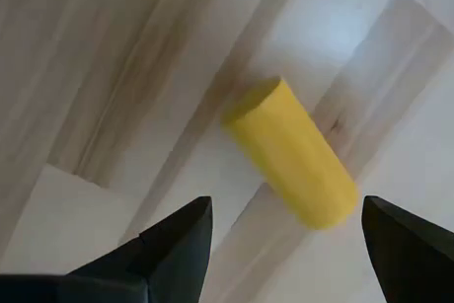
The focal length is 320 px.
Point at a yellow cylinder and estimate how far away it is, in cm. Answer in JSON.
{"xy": [291, 165], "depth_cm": 12.1}
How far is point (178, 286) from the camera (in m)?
0.076
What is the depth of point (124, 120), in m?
0.135
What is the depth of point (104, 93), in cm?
12.9
